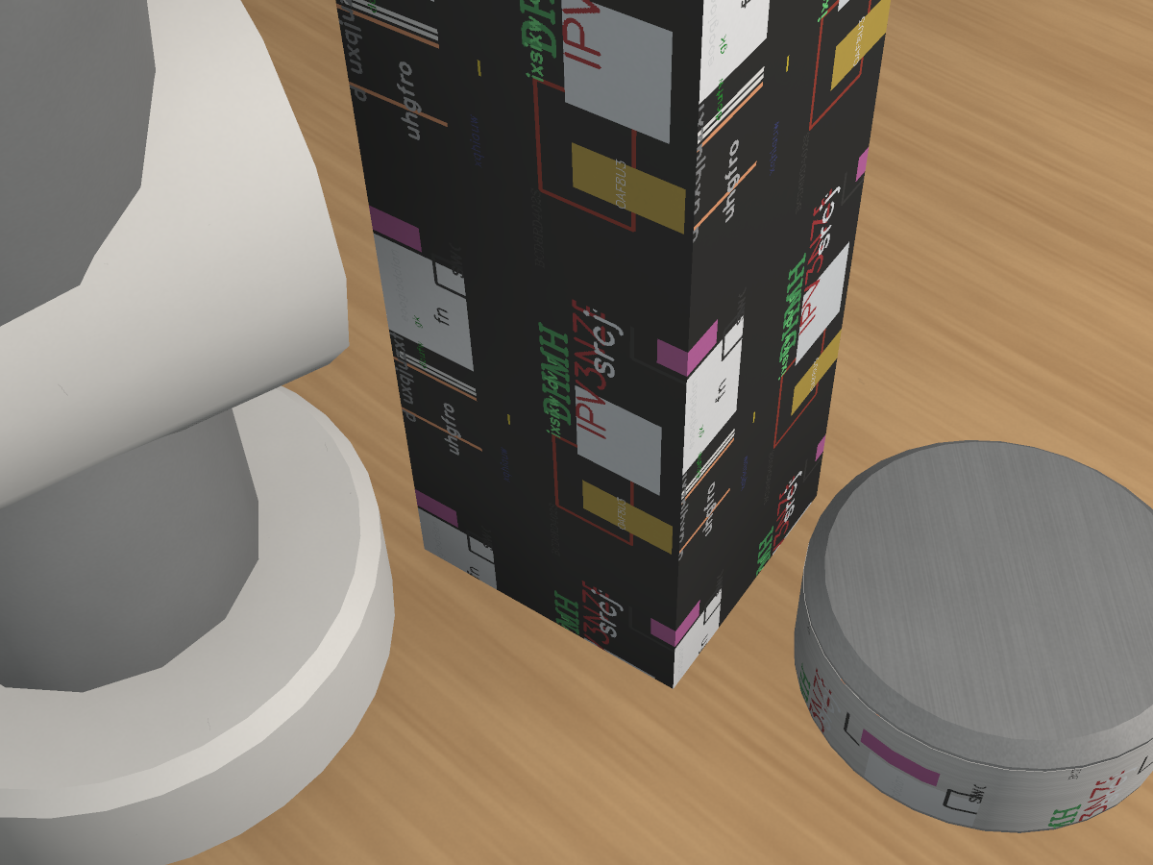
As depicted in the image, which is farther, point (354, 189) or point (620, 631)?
point (354, 189)

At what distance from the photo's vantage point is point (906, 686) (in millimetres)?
310

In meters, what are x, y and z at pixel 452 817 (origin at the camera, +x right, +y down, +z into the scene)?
(-0.027, 0.083, 0.332)

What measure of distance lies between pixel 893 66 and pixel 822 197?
0.757ft

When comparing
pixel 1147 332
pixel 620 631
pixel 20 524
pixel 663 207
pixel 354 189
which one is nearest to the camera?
pixel 663 207

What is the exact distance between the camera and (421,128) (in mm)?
271

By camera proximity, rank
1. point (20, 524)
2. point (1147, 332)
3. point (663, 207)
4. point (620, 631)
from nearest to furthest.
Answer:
point (663, 207)
point (20, 524)
point (620, 631)
point (1147, 332)

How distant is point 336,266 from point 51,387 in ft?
0.163

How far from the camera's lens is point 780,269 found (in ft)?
0.953

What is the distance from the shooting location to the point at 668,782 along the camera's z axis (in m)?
0.336

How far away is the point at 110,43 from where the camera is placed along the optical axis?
202 mm

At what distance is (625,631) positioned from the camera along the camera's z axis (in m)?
0.346

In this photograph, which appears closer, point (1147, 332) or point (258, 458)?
point (258, 458)

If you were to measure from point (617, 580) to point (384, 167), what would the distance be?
0.104 meters

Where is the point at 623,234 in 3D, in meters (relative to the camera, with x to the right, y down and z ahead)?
(0.008, -0.033, 0.258)

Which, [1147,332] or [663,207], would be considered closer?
[663,207]

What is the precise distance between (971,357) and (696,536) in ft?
0.449

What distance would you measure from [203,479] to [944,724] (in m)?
0.153

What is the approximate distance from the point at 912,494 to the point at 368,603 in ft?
0.399

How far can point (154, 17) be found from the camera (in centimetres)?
23.9

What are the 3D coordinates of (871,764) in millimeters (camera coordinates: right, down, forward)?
(62, 70, 325)

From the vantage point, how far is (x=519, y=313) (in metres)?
0.290

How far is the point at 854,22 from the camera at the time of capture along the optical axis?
26.8 centimetres
